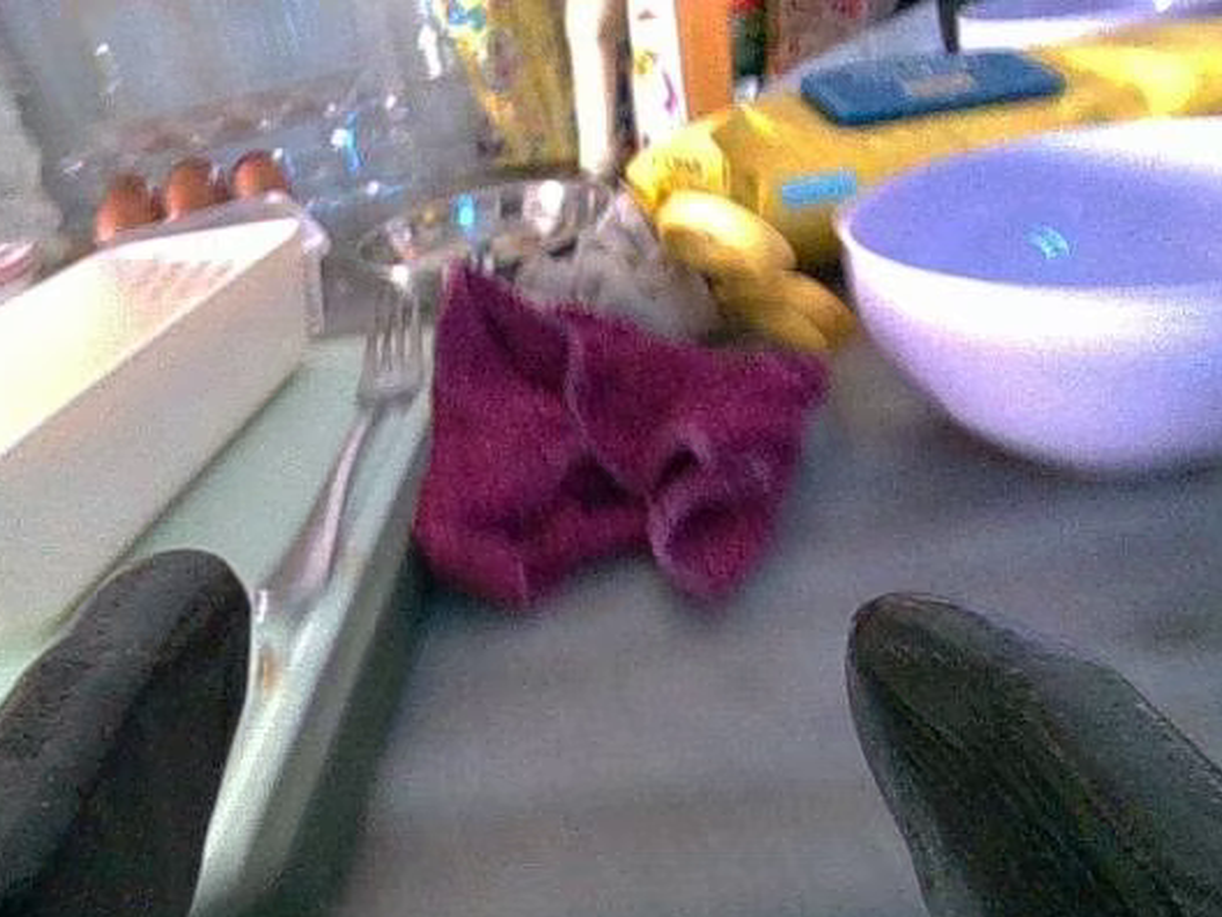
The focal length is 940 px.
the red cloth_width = 104 mm
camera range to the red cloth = 265 mm
